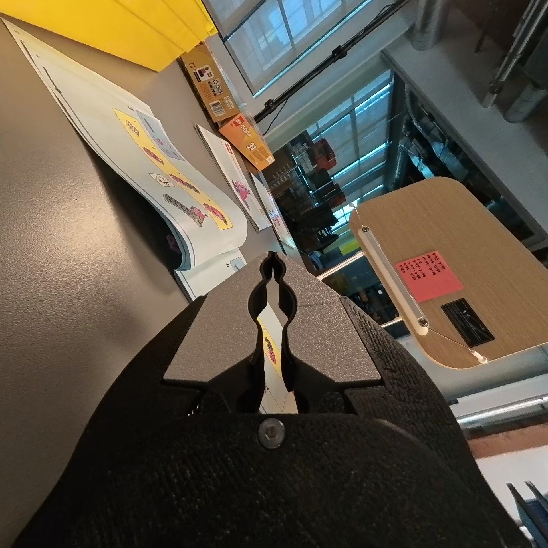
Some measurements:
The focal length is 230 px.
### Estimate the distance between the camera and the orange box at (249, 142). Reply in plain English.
Its depth is about 56.8 cm.

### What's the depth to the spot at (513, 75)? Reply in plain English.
Looks like 233.5 cm.

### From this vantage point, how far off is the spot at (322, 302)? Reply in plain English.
Around 9.2 cm.

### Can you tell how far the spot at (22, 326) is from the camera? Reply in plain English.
Its depth is about 8.6 cm.

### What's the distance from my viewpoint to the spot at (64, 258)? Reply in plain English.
I'd estimate 10.9 cm.

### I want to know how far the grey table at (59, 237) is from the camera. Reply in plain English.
Depth: 11.2 cm.

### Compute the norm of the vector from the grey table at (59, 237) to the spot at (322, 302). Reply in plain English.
Somewhere around 12.9 cm.

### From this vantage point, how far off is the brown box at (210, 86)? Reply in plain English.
I'd say 47.0 cm.

